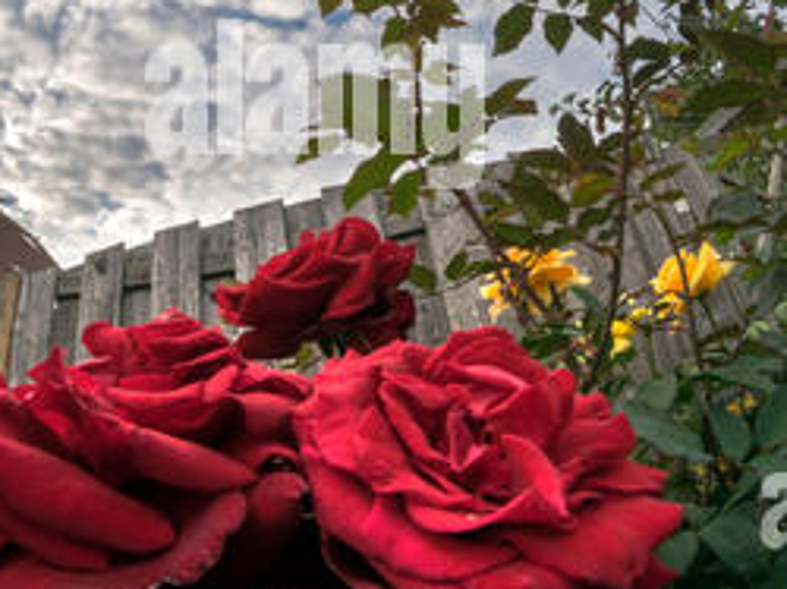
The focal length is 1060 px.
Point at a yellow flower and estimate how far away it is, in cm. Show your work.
Position in the image: (536, 275)
Endpoints: (483, 294), (574, 266)
Apparent span = sqrt((574 - 483)**2 + (294 - 266)**2) = 95 px
True span ~ 8.1 cm
Distance = focal length * true span / apparent span = 1060 * 8.1 / 95 = 90.4 cm
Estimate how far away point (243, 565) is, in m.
0.362
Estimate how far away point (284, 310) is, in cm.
56.8
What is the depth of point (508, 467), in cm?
36.6
